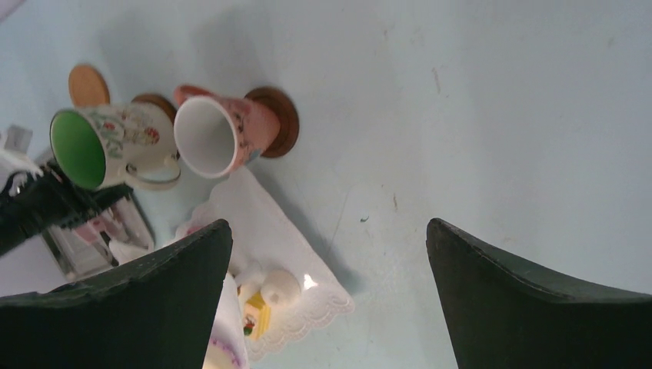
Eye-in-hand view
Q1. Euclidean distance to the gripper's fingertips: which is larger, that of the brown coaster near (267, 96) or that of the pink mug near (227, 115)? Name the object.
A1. The brown coaster

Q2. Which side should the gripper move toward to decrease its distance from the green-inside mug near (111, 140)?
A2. Left

